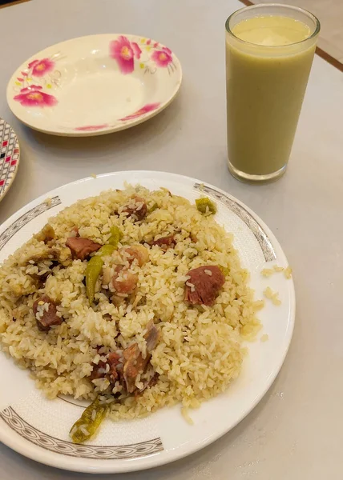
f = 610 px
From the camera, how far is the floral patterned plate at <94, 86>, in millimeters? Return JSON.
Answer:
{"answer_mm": 654}
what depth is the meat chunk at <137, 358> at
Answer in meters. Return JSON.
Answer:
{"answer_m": 0.400}
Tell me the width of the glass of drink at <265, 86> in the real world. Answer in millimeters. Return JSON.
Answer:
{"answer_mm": 62}
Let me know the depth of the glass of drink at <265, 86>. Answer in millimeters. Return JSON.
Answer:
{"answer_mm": 479}
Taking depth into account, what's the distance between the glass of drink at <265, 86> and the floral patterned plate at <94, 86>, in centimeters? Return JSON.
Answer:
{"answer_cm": 23.9}
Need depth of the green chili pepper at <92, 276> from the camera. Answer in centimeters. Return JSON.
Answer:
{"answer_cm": 43.5}
